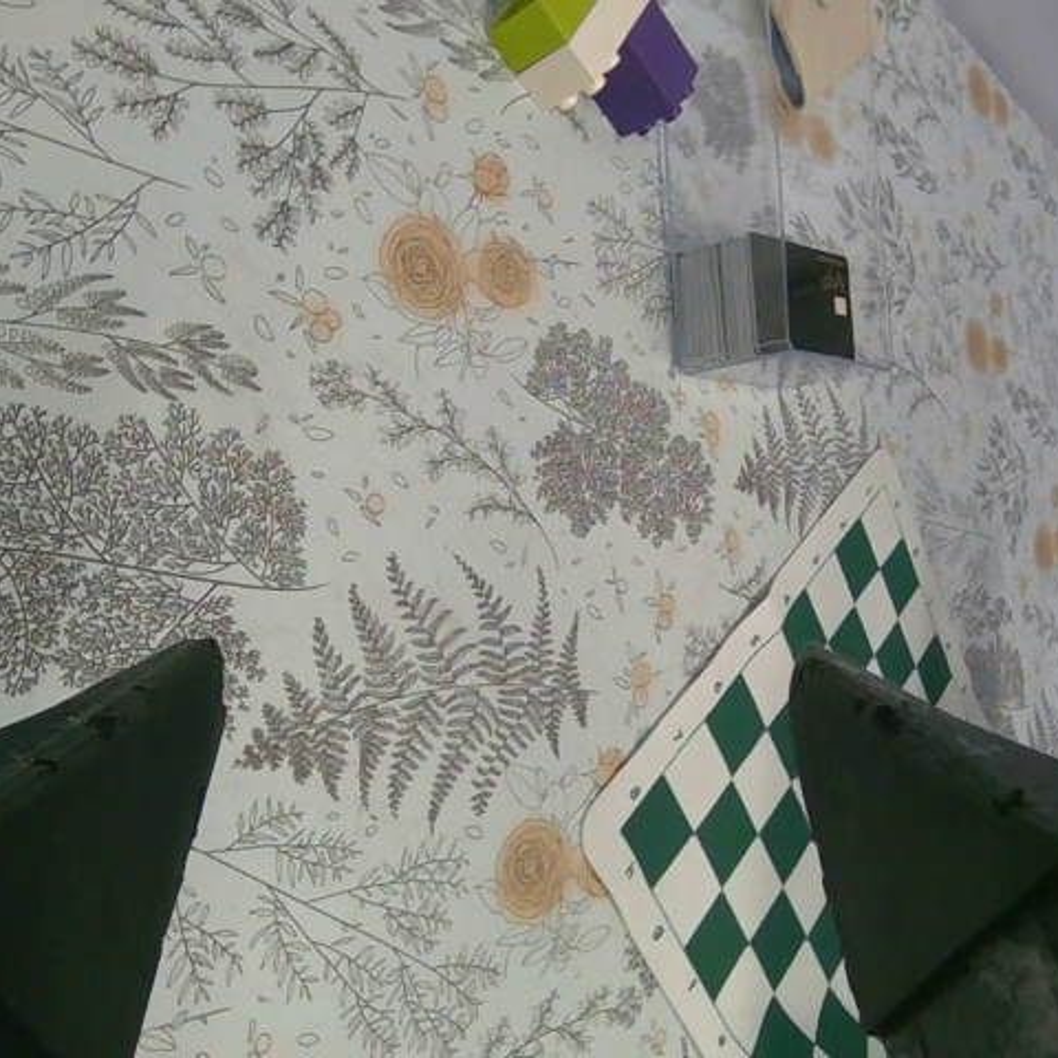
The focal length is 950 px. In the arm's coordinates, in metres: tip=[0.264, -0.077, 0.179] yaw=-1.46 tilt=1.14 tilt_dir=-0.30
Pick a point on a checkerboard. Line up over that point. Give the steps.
Checkerboard: at (697, 832)
Where the gripper would land: (118, 648)
Offset right in the picture: about 0.270 m
Offset up in the picture: about -0.085 m
Picture right, in the arm's axes = (cos(yaw), sin(yaw)) = (cos(-1.46), sin(-1.46)) = (0.111, -0.994)
Picture up, in the arm's axes = (-sin(yaw), cos(yaw)) = (0.994, 0.111)
Move = offset right * picture right + offset up * picture up = 0.270 * (0.111, -0.994) + (-0.085) * (0.994, 0.111) = (-0.055, -0.278) m
New position = tip + move = (0.264, -0.077) + (-0.055, -0.278) = (0.209, -0.355) m
Distance to move = sqrt((-0.055)^2 + (-0.278)^2) = 0.283 m
Lined up before moving (within 0.02 m)? 0.283 >= 0.02, so no
